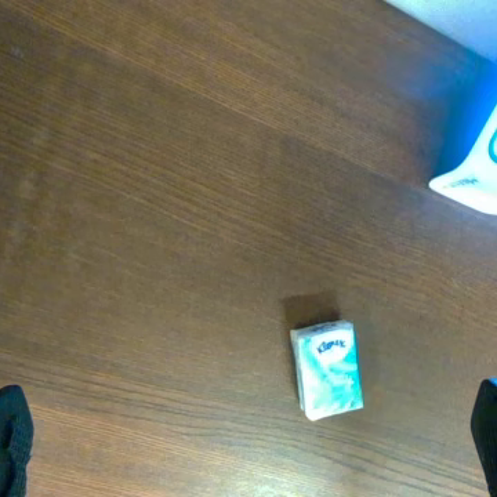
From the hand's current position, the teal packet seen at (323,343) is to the right.
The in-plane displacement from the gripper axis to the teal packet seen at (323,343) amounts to 57 mm right and 165 mm down.
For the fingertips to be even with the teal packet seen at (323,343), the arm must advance 236 mm.
